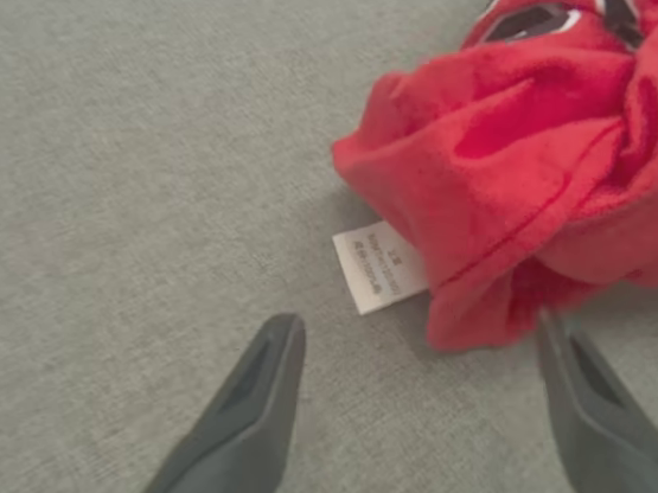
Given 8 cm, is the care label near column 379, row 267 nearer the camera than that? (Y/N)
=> N
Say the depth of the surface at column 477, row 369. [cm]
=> Roughly 15.5 cm.
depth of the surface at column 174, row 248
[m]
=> It's roughly 0.173 m from the lens.
